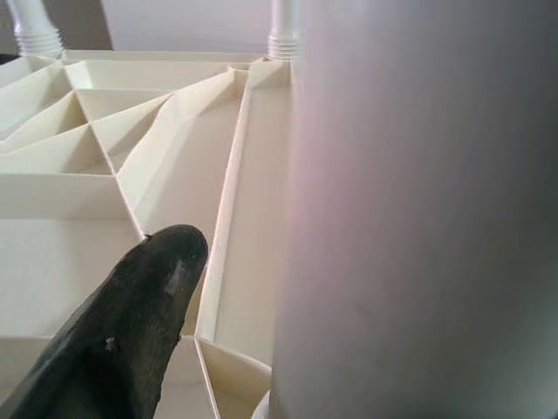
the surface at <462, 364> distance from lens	8.0 cm
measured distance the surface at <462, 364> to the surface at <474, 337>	0.8 cm
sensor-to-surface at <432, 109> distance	7.5 cm
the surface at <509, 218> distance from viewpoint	6.8 cm
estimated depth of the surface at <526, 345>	7.6 cm
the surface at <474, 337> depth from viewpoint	7.8 cm
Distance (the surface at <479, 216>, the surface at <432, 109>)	2.4 cm
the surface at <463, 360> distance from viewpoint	8.0 cm
